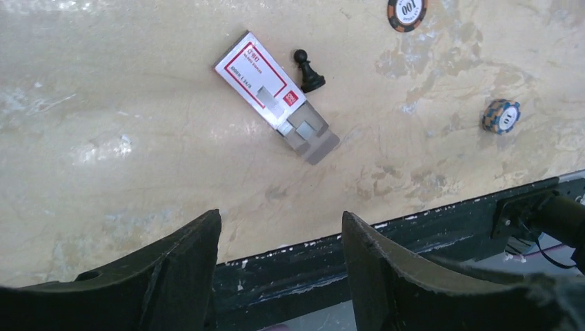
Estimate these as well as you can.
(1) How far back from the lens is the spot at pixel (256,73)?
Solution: around 218 mm
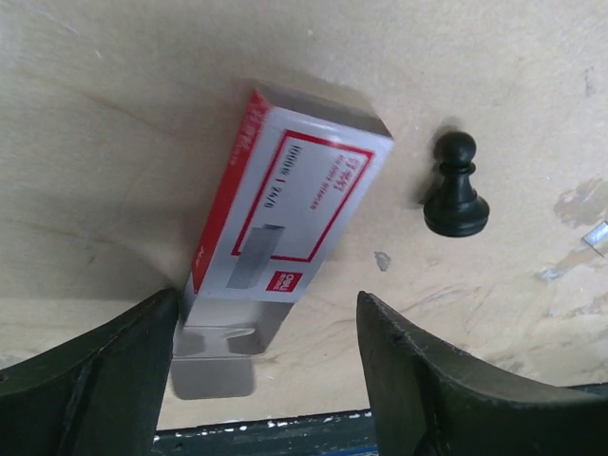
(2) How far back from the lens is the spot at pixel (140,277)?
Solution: around 136 mm
